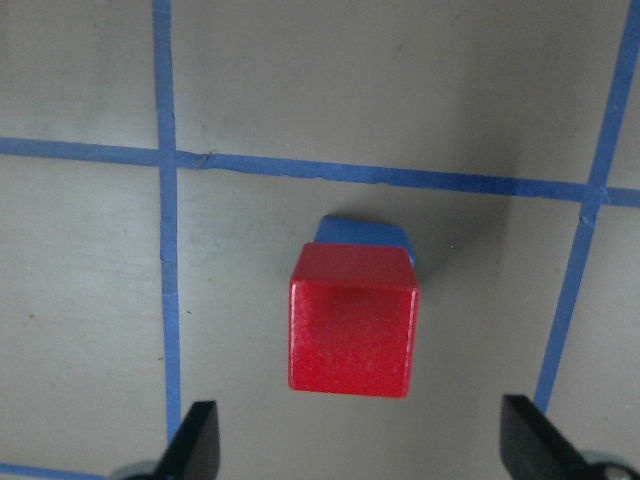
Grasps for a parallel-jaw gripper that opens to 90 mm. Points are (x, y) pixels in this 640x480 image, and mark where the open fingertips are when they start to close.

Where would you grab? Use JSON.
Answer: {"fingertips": [[273, 304], [433, 312]]}

